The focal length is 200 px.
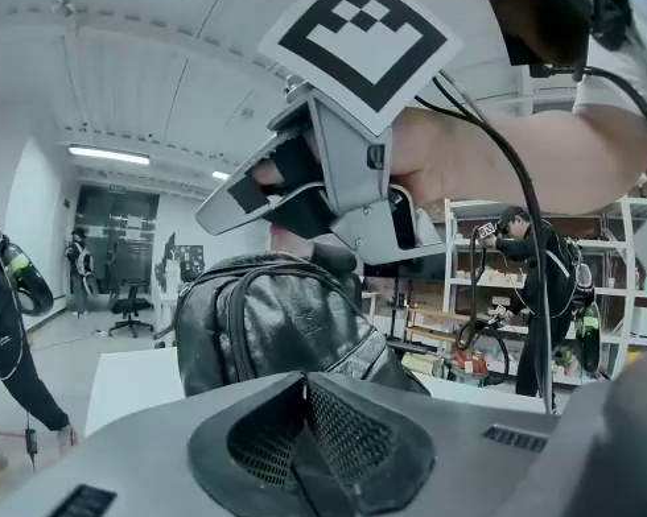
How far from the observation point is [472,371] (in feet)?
3.669

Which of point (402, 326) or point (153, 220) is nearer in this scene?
point (402, 326)

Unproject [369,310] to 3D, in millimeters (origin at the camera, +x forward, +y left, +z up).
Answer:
(3187, -756, -845)

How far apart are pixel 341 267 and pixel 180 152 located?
10.733 feet

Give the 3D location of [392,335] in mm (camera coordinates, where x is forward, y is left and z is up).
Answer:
(2803, -1053, -1135)

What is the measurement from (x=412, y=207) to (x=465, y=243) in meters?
2.389

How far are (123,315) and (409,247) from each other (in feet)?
11.480

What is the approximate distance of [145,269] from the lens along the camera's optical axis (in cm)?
330.8

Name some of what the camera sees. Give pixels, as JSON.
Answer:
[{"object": "backpack", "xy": [264, 323]}]

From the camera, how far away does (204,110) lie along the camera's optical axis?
1.856 m

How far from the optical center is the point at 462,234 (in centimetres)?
242.6

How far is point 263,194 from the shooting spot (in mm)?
115

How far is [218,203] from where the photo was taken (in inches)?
4.79

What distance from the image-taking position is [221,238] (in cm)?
418.5

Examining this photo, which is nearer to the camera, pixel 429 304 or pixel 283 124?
pixel 283 124

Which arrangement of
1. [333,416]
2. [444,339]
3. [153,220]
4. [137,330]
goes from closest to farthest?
[333,416]
[444,339]
[137,330]
[153,220]

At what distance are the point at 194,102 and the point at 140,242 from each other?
3186 mm

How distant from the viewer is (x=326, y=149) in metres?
0.087
